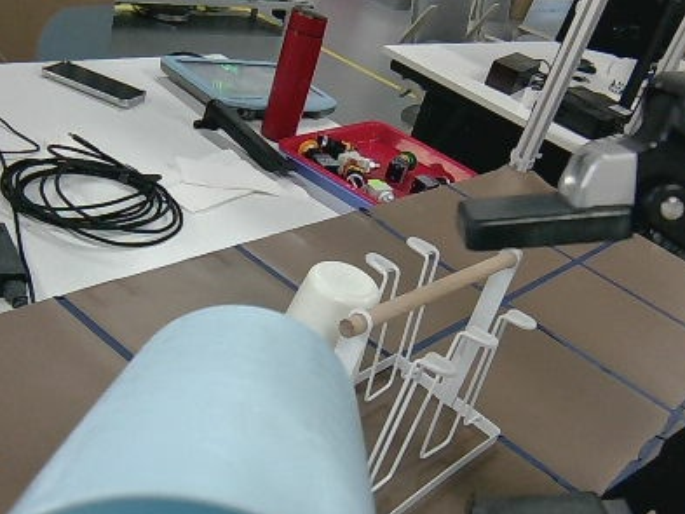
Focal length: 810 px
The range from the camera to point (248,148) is 135 cm.
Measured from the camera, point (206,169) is 125 cm away.
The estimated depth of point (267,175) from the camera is 131 cm.
